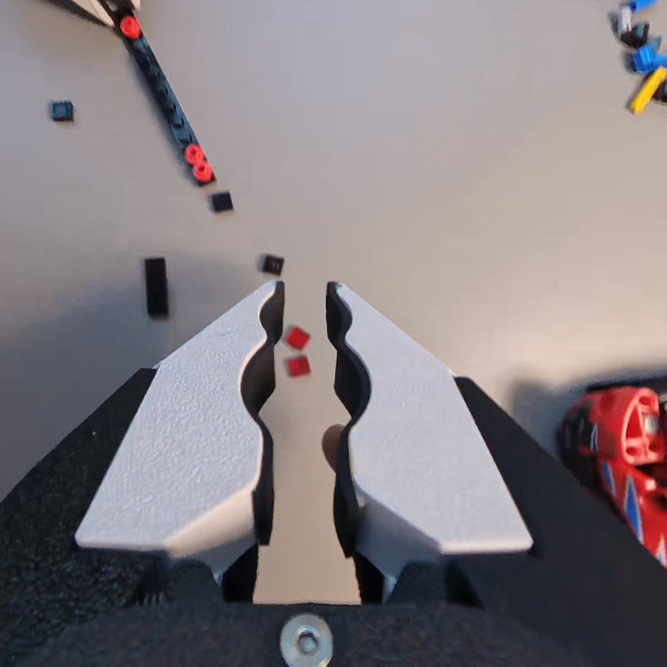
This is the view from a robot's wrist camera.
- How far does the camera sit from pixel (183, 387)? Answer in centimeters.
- 8.9 cm.
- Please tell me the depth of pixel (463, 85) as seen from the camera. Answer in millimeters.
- 206 mm.
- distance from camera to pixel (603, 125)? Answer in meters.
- 0.211 m.
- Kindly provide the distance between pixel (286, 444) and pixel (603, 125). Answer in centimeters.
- 20.2 cm.
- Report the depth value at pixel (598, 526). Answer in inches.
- 2.7 in.
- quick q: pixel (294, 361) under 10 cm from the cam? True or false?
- False.
